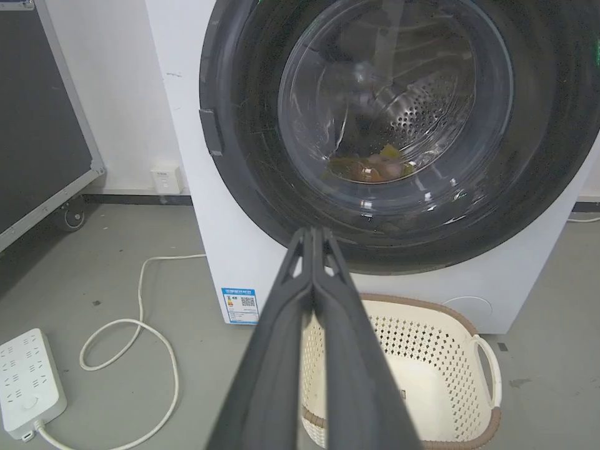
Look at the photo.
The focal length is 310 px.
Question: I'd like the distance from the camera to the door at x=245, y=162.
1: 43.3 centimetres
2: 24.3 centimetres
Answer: 1

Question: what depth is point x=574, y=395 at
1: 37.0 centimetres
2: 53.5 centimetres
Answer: 2

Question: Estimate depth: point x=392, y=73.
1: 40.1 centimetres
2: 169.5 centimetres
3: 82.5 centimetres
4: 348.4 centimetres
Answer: 1

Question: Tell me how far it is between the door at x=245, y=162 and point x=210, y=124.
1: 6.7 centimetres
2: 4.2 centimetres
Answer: 1

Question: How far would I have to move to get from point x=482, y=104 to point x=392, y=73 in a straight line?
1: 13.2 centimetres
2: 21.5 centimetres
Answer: 1

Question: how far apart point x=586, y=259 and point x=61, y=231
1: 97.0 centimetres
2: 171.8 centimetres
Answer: 2

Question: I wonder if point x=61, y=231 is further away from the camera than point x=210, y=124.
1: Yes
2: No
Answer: 1

